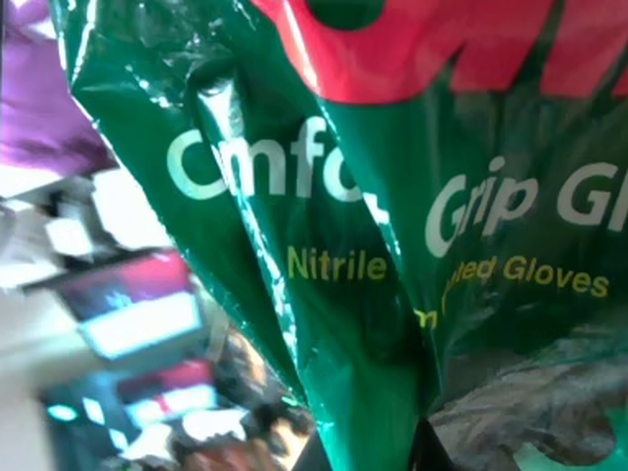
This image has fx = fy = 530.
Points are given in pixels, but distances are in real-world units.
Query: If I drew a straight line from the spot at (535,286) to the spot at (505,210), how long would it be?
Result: 0.7 inches
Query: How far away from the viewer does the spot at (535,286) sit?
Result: 3.3 inches
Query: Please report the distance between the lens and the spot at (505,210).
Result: 3.0 inches
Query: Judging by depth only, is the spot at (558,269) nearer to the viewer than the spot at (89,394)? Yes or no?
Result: Yes
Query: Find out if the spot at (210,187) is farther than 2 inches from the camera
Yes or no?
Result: Yes
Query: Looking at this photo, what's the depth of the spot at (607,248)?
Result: 3.1 inches
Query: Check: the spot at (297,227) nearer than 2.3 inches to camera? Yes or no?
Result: No
